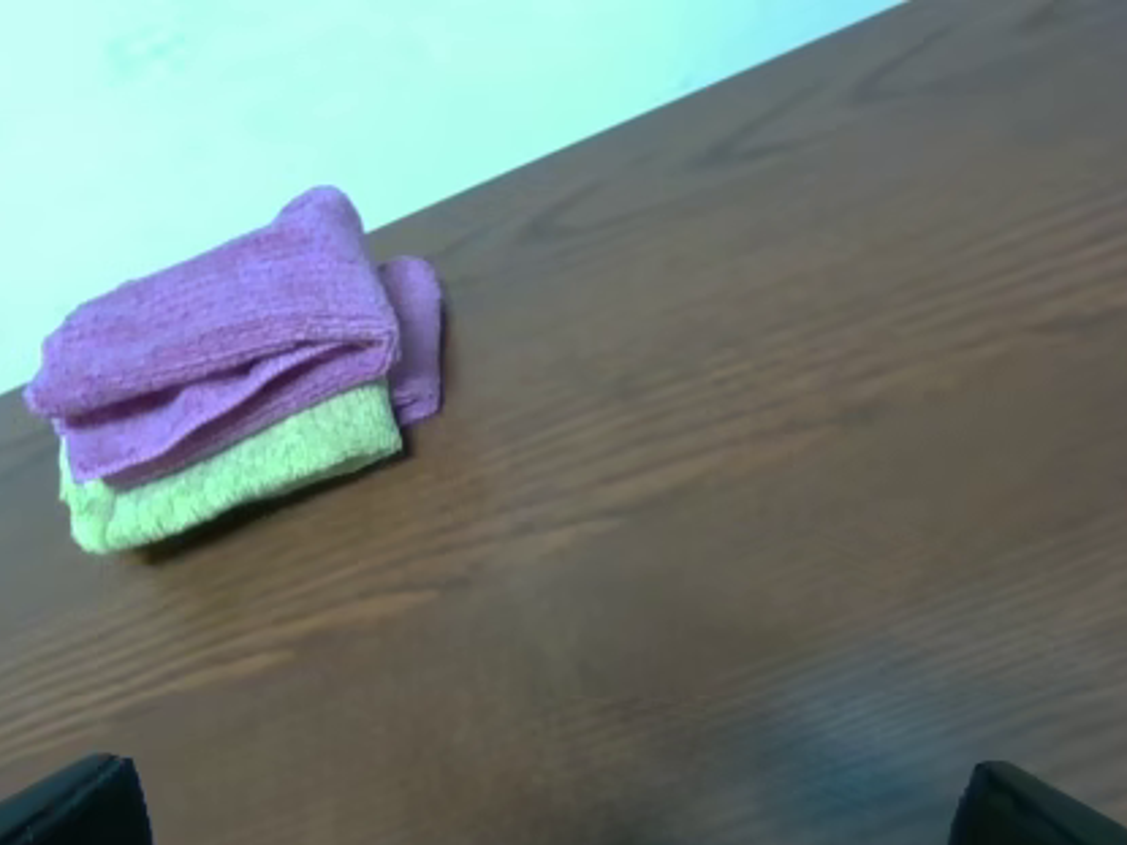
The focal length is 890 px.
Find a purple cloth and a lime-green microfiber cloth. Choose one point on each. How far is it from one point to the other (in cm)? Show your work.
Purple cloth: at (234, 338), depth ≈ 35.4 cm
Lime-green microfiber cloth: at (335, 436), depth ≈ 37.6 cm
Offset in the image plane ≈ 5.2 cm
Depth offset = 37.6 - 35.4 = 2.2 cm
Distance = √(offset in the image plane² + depth offset²) = √(5.2² + 2.2²) = 5.6 cm
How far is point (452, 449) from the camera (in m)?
0.391
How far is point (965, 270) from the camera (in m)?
0.362
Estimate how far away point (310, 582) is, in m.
0.359
